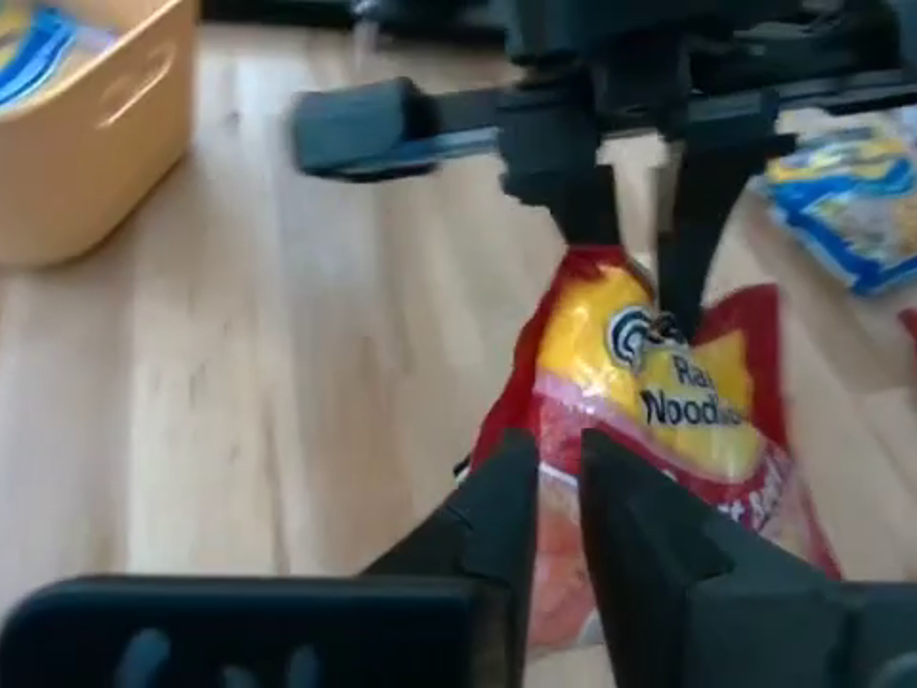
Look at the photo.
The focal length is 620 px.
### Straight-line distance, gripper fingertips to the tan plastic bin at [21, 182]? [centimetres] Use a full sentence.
The gap from the gripper tips to the tan plastic bin at [21, 182] is around 21.1 centimetres.

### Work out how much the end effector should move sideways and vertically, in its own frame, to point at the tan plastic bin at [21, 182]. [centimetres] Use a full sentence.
The in-plane displacement from the gripper axis to the tan plastic bin at [21, 182] amounts to 17.3 centimetres to the left and 3.8 centimetres up.

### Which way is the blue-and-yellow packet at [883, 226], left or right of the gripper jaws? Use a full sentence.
In the photo, the blue-and-yellow packet at [883, 226] is found to the right of the gripper.

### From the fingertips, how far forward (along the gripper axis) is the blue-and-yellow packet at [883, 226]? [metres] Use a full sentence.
The blue-and-yellow packet at [883, 226] lies ahead of the gripper tips, along the gripper axis, by 0.244 metres.

